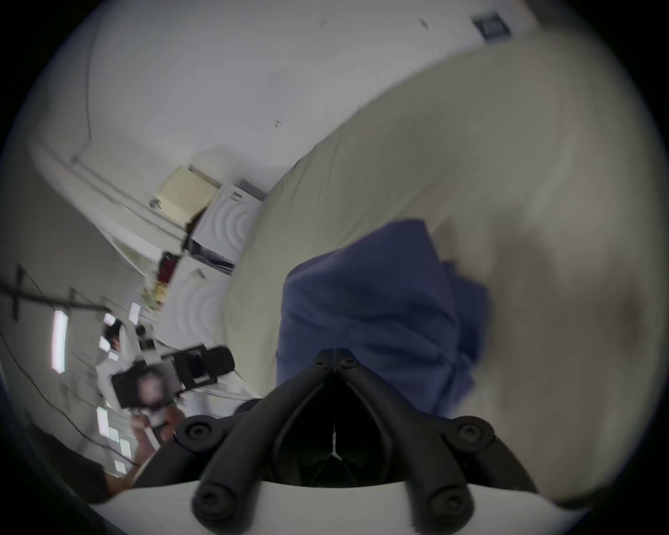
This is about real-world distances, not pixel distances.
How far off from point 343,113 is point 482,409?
1.198 m

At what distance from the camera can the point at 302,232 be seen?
453mm

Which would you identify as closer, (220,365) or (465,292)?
(465,292)

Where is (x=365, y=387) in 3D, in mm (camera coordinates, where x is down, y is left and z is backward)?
(48, -13, -70)

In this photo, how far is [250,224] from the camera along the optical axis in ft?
4.378

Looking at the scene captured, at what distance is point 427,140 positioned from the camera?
0.243m

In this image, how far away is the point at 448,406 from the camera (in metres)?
0.103

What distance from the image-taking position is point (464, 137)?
186 mm

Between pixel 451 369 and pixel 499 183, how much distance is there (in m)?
0.172

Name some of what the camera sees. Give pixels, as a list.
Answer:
- shirt [373,301]

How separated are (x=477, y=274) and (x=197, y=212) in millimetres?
1708

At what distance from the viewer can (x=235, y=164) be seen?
1296 mm

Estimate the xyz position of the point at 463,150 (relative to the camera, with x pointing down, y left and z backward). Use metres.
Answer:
(-0.144, -0.159, -0.181)

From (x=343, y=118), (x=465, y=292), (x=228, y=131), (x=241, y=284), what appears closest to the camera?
(x=465, y=292)

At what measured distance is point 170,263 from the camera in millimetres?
949

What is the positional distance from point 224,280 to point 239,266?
25.8 centimetres

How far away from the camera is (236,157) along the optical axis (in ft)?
4.056

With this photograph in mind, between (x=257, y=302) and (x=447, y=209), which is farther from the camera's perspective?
(x=257, y=302)
